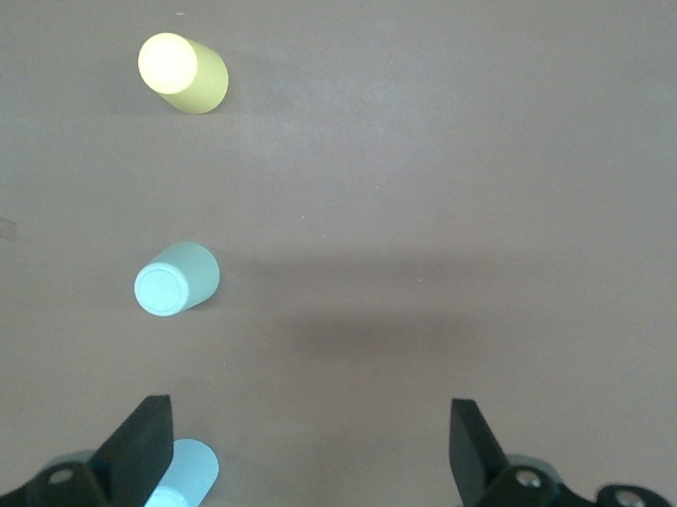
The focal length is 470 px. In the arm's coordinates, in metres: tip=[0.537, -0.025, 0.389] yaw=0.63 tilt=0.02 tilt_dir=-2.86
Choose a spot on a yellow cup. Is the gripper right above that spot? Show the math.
Yellow cup: pixel (181, 70)
Where the gripper would land: (340, 251)
Offset right in the picture ~ -0.147 m
Offset up in the picture ~ 0.189 m
Picture right, in the arm's axes = (cos(yaw), sin(yaw)) = (cos(0.63), sin(0.63)) = (0.808, 0.589)
Picture up, in the arm's axes = (-sin(yaw), cos(yaw)) = (-0.589, 0.808)
Move = offset right * picture right + offset up * picture up = -0.147 * (0.808, 0.589) + 0.189 * (-0.589, 0.808) = (-0.230, 0.066) m
New position = tip + move = (0.537, -0.025) + (-0.230, 0.066) = (0.307, 0.041) m
Length of the move = sqrt((-0.230)**2 + 0.066**2) = 0.239 m
Lined up (within 0.02 m)? 0.239 >= 0.02, so no
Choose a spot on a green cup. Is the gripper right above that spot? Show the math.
Green cup: pixel (176, 279)
Where the gripper would land: (340, 251)
Offset right in the picture ~ -0.164 m
Offset up in the picture ~ -0.014 m
Picture right, in the arm's axes = (cos(yaw), sin(yaw)) = (cos(0.63), sin(0.63)) = (0.808, 0.589)
Picture up, in the arm's axes = (-sin(yaw), cos(yaw)) = (-0.589, 0.808)
Move = offset right * picture right + offset up * picture up = -0.164 * (0.808, 0.589) + (-0.014) * (-0.589, 0.808) = (-0.124, -0.108) m
New position = tip + move = (0.537, -0.025) + (-0.124, -0.108) = (0.413, -0.133) m
Length of the move = sqrt((-0.124)**2 + (-0.108)**2) = 0.164 m
Lined up (within 0.02 m)? 0.164 >= 0.02, so no
